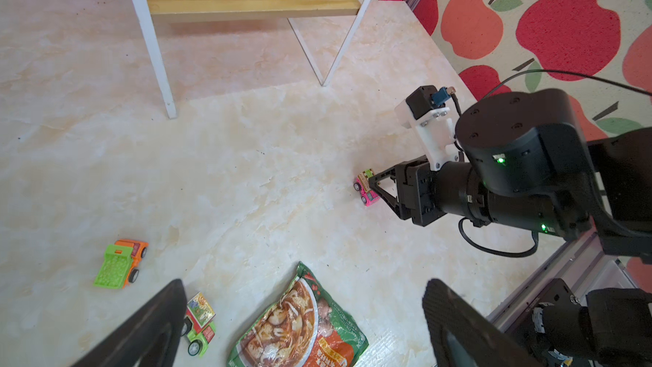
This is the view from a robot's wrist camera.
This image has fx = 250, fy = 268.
1. Moving sideways, through which edge could the green-and-orange dump truck at [122, 264] leave the frame after the shorter trip: left or right?
left
2. If a hand at the photo's centre retreats from the small green truck at [198, 323], does it go left or right?
right
3. Would pushing the small green truck at [198, 323] to the left, as seen from the camera, move it toward the flat green-and-orange snack packet at [299, 330]?
no
4. Hauling the flat green-and-orange snack packet at [299, 330] over to the green-and-orange dump truck at [122, 264], which side of the flat green-and-orange snack packet at [299, 330] is the trailing side, left or right?
right
